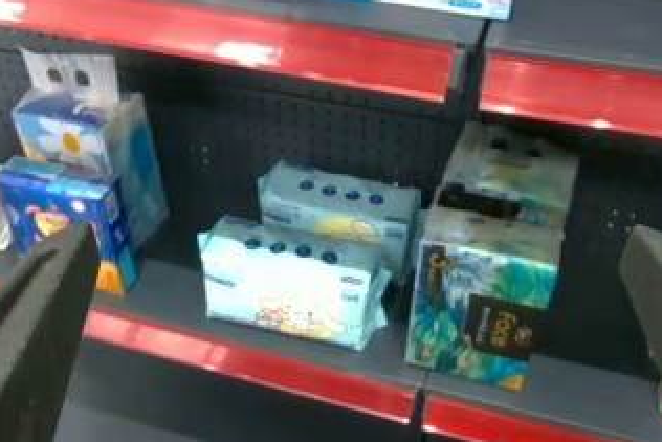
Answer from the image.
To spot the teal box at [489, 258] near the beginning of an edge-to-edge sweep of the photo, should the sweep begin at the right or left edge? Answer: right
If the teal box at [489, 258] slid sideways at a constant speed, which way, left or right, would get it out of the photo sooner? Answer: right
